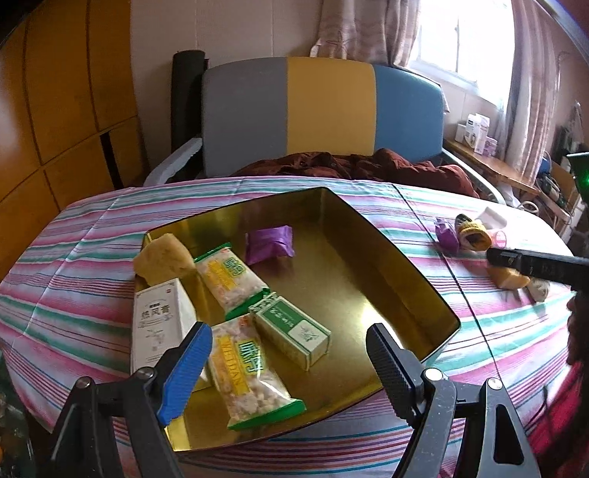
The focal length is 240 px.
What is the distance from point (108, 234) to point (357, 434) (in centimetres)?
50.9

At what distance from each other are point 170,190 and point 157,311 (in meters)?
0.397

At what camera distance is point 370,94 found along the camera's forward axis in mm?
854

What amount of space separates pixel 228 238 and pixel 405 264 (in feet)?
0.787

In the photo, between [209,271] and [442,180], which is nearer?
[209,271]

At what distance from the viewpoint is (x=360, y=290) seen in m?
0.266

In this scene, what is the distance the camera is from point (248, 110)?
0.888 metres

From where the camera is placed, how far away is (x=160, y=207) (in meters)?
0.433

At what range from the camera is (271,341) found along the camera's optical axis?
8.04 inches

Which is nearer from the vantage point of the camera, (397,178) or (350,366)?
(350,366)

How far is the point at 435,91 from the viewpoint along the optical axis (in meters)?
0.837

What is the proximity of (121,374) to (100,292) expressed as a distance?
0.146m

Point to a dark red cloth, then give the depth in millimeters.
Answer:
(351, 164), 871 millimeters

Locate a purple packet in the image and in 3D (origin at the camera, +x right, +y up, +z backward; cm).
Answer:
[270,243], at (-2.9, -0.6, -29.2)

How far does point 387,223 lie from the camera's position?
0.380 meters

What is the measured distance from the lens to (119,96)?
32.46 inches

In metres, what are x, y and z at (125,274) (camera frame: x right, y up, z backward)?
(-0.251, -0.046, -0.284)

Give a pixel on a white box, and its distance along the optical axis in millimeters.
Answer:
[160,318], 171 millimeters

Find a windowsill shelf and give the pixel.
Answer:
(482, 153)

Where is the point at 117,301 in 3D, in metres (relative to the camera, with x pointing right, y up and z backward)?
(-0.238, -0.078, -0.245)

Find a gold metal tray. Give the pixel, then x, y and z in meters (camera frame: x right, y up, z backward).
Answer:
(371,276), at (0.096, -0.045, -0.282)

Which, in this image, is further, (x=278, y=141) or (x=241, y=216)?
(x=278, y=141)

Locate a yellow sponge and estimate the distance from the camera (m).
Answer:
(162,257), 0.228 m
